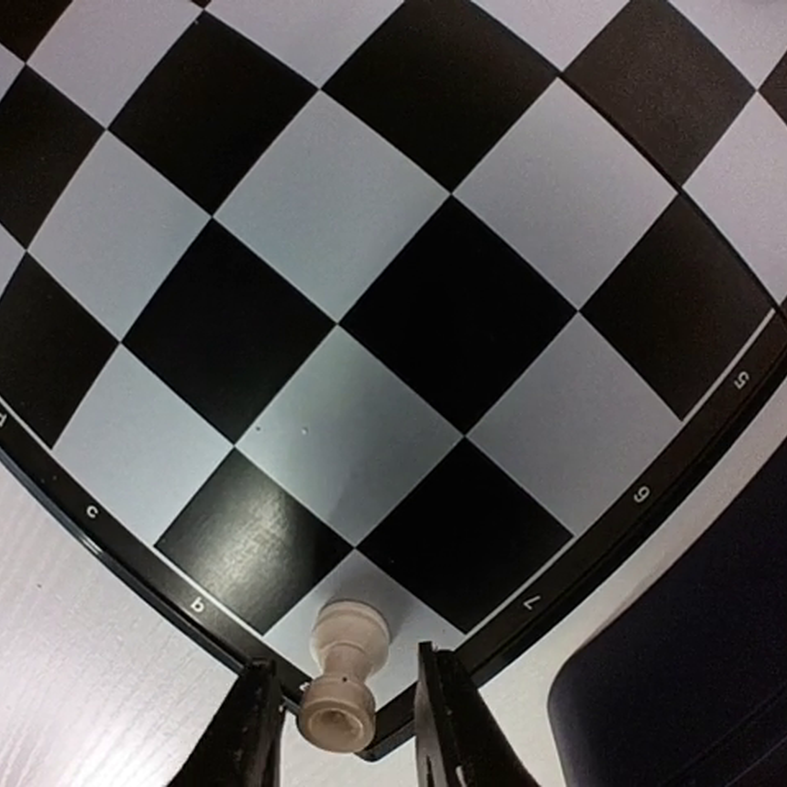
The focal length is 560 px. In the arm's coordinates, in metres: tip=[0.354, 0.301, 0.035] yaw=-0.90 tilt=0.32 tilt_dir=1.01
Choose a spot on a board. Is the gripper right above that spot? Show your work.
Board: at (332, 295)
Spot straight below the gripper: (348, 681)
Gap right in the picture: about -0.004 m
Gap up in the picture: about 0.068 m
Picture right, in the arm's axes = (cos(yaw), sin(yaw)) = (cos(-0.90), sin(-0.90)) = (0.622, -0.783)
Picture up, in the arm's axes = (-sin(yaw), cos(yaw)) = (0.783, 0.622)
Move = gap right * picture right + gap up * picture up = -0.004 * (0.622, -0.783) + 0.068 * (0.783, 0.622) = (0.051, 0.045) m
Goal = tip + move = (0.354, 0.301) + (0.051, 0.045) = (0.405, 0.346) m
Distance to move = sqrt(0.051^2 + 0.045^2) = 0.068 m
Lined up (within 0.02 m)? 0.068 >= 0.02, so no
